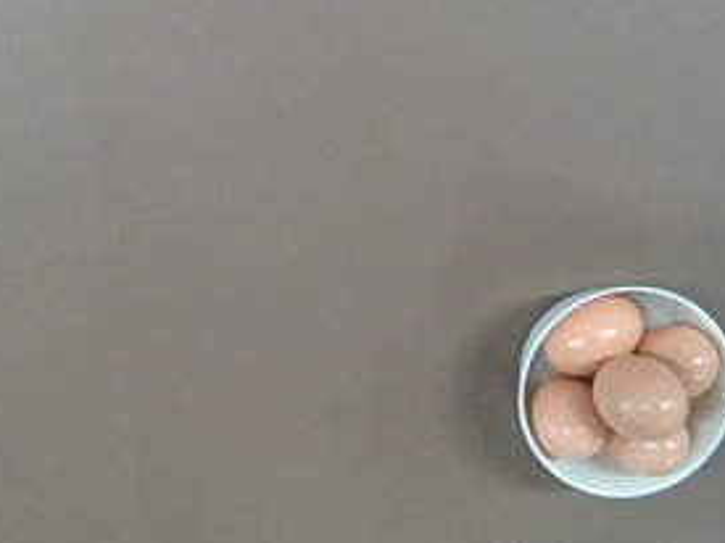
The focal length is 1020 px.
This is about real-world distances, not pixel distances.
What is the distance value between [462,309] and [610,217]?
0.10 metres

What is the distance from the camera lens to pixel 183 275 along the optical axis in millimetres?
575

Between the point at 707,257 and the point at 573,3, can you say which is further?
the point at 707,257

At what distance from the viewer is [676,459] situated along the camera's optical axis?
567mm

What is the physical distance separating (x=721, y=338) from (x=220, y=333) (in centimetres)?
27.8

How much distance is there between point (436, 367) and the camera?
60.0 cm

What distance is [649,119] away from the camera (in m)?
0.58

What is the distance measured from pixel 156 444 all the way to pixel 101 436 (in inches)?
1.28

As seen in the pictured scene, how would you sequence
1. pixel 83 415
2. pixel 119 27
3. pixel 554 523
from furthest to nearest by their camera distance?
1. pixel 554 523
2. pixel 83 415
3. pixel 119 27

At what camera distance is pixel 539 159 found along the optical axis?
57.9 cm

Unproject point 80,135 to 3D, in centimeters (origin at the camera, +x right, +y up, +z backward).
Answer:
(-15.7, 7.5, -55.3)

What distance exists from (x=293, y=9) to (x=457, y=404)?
24.5 centimetres

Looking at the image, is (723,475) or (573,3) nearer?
(573,3)

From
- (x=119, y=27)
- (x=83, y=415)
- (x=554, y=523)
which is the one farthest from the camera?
(x=554, y=523)

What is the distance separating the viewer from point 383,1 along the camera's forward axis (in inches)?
21.71

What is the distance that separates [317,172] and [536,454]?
21.1 centimetres

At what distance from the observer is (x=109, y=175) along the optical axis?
55.9cm

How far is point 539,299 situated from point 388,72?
156 mm

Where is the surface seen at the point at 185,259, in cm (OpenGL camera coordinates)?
(-10.1, 0.7, -57.4)

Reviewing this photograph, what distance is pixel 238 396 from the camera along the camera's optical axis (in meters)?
0.59

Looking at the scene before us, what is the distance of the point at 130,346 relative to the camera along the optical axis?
1.908 ft

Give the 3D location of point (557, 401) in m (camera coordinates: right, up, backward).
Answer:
(0.104, -0.070, -0.565)

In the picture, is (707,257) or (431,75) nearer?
(431,75)
